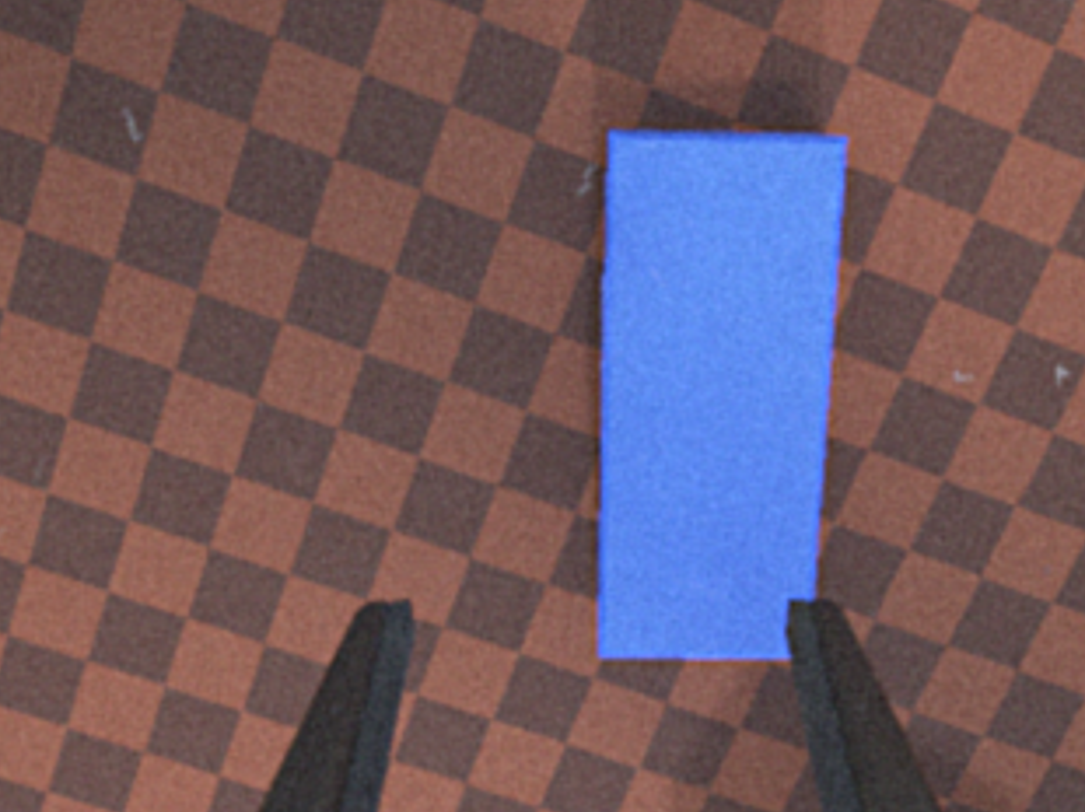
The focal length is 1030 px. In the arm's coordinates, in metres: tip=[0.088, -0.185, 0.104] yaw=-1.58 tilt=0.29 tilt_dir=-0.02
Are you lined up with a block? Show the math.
Block: at (715, 386)
Spot straight below the gripper: (597, 378)
Gap right in the picture ≈ 0.021 m
Gap up in the picture ≈ 0.004 m
Picture right, in the arm's axes = (cos(yaw), sin(yaw)) = (cos(-1.58), sin(-1.58)) = (-0.009, -1.000)
Picture up, in the arm's axes = (-sin(yaw), cos(yaw)) = (1.000, -0.009)
Move = gap right × picture right + gap up × picture up = 0.021 × (-0.009, -1.000) + 0.004 × (1.000, -0.009) = (0.004, -0.021) m
Target = tip + move = (0.088, -0.185) + (0.004, -0.021) = (0.092, -0.206) m
Length of the move = √(0.004² + (-0.021)²) = 0.021 m
Lined up (within 0.02 m)? 0.021 ≥ 0.02, so no
